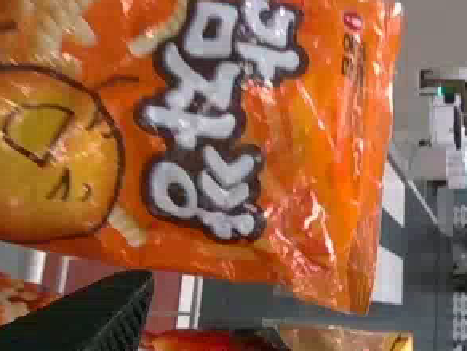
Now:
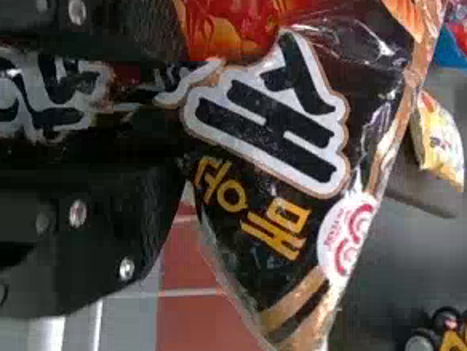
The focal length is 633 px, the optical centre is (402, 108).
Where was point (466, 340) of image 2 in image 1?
out of view
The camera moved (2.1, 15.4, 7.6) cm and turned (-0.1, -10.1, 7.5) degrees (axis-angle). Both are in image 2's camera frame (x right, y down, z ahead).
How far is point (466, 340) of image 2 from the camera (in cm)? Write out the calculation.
Same point in image 1: out of view, so can't triangulate
Estimated depth ≈ 298.8 cm
